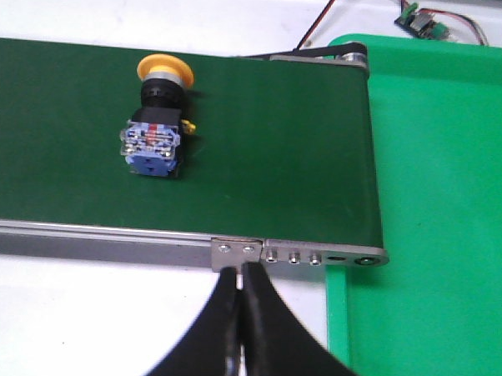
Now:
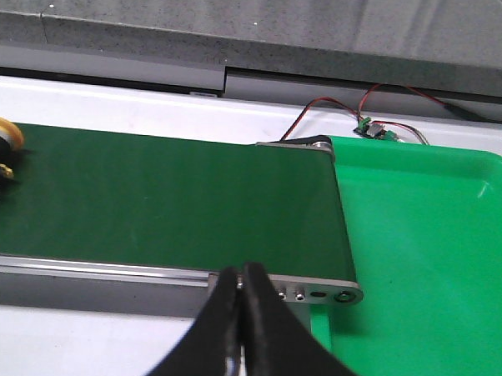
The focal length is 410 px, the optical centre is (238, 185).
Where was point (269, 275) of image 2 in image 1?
[282, 240]
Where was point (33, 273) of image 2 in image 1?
[14, 233]
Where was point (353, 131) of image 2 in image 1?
[395, 22]
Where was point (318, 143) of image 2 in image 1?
[351, 55]
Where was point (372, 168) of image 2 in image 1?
[413, 77]
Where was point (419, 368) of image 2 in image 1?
[439, 322]
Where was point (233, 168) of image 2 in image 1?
[242, 95]
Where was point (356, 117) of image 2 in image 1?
[399, 2]
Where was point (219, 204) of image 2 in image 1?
[225, 146]
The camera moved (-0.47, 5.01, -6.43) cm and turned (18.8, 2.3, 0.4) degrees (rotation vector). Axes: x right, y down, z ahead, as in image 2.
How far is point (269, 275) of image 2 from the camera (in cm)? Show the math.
Match in image 1: (282, 240)
Lens distortion: small
With the camera's turn undone = (282, 240) rotated by (-18.8, -2.3, -0.4) degrees = (270, 388)
Shift in y = 388 − 275 = 113 px
Pixels from centre = 388 − 185 = 203 px
Depth = (focal length × move down − pixels from centre × move ahead) ÷ shift = (410 × 5.01 − 203 × (-6.43)) ÷ 113 = (2054.1 − (-1305.29)) ÷ 113 = 3359.39 ÷ 113 = 29.7 cm
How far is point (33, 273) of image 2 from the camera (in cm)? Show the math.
Match in image 1: (14, 233)
Lens distortion: small
With the camera's turn undone = (14, 233) rotated by (-18.8, -2.3, -0.4) degrees = (-32, 386)
Shift in y = 386 − 273 = 113 px
Pixels from centre = 386 − 185 = 201 px
Depth = (focal length × move down − pixels from centre × move ahead) ÷ shift = (410 × 5.01 − 201 × (-6.43)) ÷ 113 = (2054.1 − (-1292.43)) ÷ 113 = 3346.53 ÷ 113 = 29.6 cm
